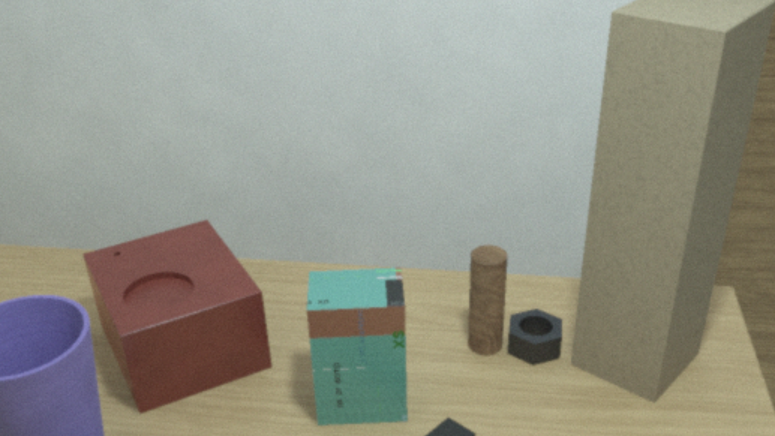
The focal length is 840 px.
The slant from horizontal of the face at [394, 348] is 90°.
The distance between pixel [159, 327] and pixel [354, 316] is 5.5 inches.
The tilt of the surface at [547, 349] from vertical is 1°.
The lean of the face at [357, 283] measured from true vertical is 90°.
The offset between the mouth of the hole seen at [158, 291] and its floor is 0.2 inches.
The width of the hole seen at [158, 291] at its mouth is 2.0 inches.
